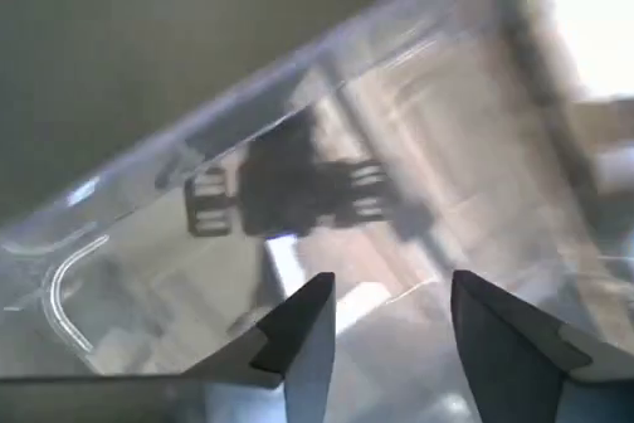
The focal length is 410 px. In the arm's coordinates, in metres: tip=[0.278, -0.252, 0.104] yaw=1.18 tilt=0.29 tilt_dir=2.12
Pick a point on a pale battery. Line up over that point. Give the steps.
Pale battery: pixel (289, 263)
Spot straight below the gripper: (339, 238)
Offset right in the picture ≈ -0.025 m
Offset up in the picture ≈ -0.013 m
Picture right, in the arm's axes = (cos(yaw), sin(yaw)) = (cos(1.18), sin(1.18)) = (0.381, 0.925)
Picture up, in the arm's axes = (-sin(yaw), cos(yaw)) = (-0.925, 0.381)
Move = offset right · picture right + offset up · picture up = -0.025 · (0.381, 0.925) + (-0.013) · (-0.925, 0.381) = (0.002, -0.028) m
New position = tip + move = (0.278, -0.252) + (0.002, -0.028) = (0.280, -0.280) m
Distance to move = √(0.002² + (-0.028)²) = 0.028 m
Lined up to begin with (within 0.02 m)? 0.028 ≥ 0.02, so no
